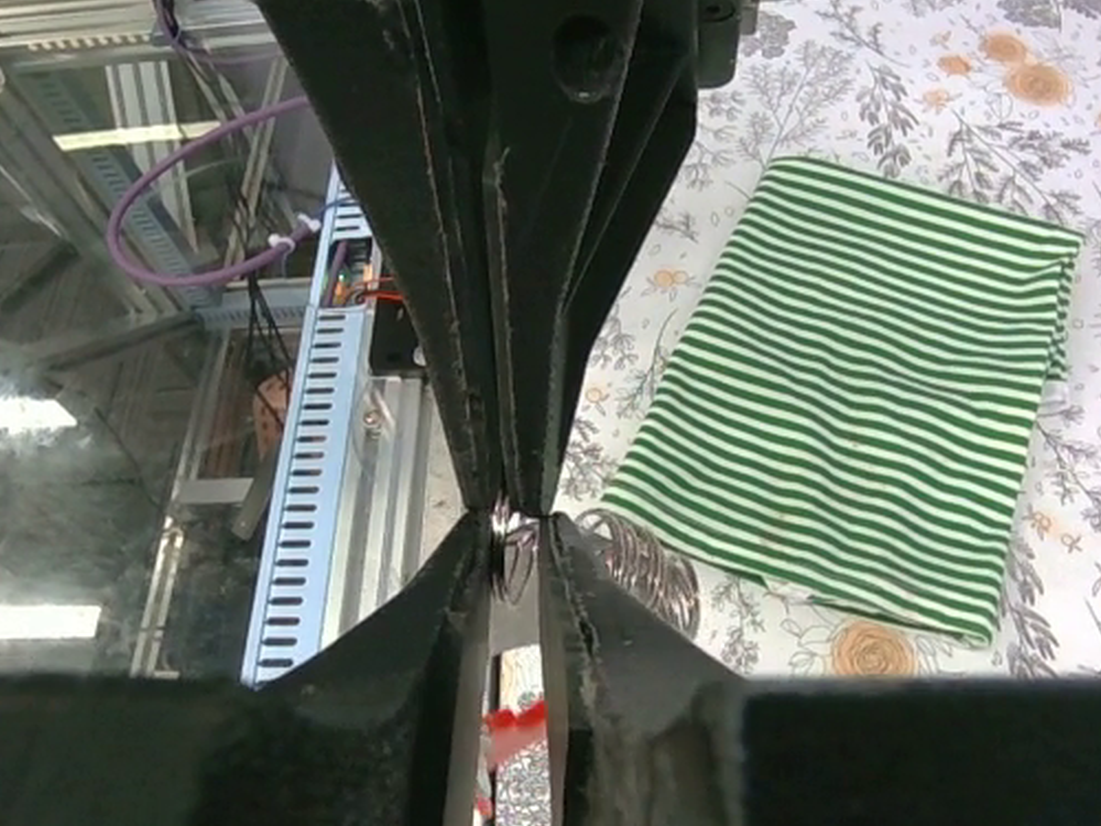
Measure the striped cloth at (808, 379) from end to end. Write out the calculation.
Real size ≈ 18.9 cm
Edge pixels: (678, 343), (1026, 439)
Size in pixels = sqrt((1026 - 678)^2 + (439 - 343)^2) = 361 px
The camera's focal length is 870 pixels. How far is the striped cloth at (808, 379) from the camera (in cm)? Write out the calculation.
Distance from the camera = focal length * real size / size in pixels = 870 * 18.9 / 361 = 45.5 cm
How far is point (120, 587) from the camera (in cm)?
47.5
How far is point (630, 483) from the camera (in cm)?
45.9
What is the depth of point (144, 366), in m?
0.55
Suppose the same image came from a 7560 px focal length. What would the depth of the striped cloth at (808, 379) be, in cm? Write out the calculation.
Distance from the camera = focal length * real size / size in pixels = 7560 * 18.9 / 361 = 395.8 cm
